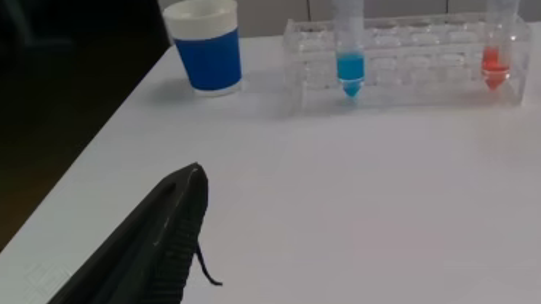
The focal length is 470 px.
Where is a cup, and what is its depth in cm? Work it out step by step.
Pixel: (199, 18)
Edge pixels: (177, 48), (238, 44)
Apparent size = √((238 − 177)² + (48 − 44)²) = 61 px
True size ≈ 6.4 cm
Distance from the camera = focal length × true size ÷ apparent size = 470 × 6.4 ÷ 61 = 49.3 cm
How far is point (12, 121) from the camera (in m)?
2.233
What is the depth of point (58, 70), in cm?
268.9
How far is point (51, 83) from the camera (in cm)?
254.7
